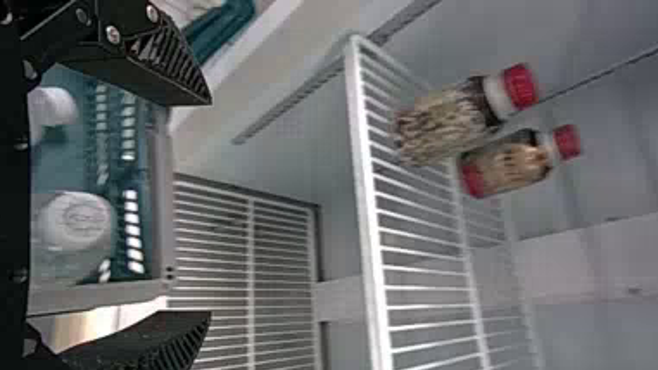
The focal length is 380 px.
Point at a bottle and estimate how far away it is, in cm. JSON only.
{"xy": [512, 163], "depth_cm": 42.2}
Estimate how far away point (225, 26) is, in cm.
22.9
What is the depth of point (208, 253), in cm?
71.3
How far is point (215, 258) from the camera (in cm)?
72.1
